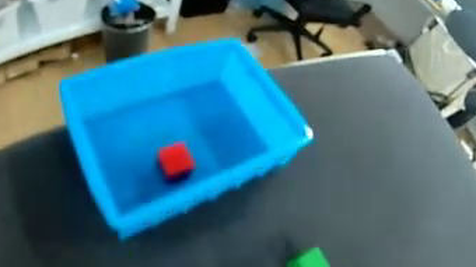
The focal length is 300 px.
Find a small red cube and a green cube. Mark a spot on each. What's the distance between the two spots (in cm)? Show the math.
Small red cube: pixel (177, 161), depth ≈ 29.8 cm
Green cube: pixel (310, 266), depth ≈ 29.2 cm
Difference in the image plane ≈ 17.6 cm
Depth difference = 29.8 − 29.2 = 0.6 cm
Straight-line distance = √(difference in the image plane² + depth difference²) = √(17.6² + 0.6²) = 17.6 cm
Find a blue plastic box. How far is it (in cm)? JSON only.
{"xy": [205, 95], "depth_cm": 38.3}
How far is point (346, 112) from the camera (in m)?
0.468
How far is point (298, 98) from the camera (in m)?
0.446
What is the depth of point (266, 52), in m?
1.641
